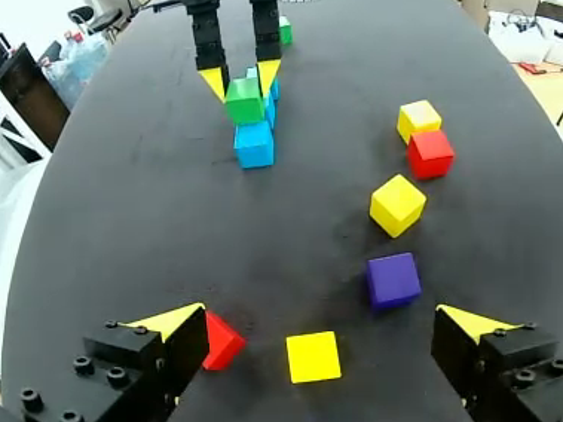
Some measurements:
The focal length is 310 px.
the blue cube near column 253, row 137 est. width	0.033 m.
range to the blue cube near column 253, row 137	0.267 m.
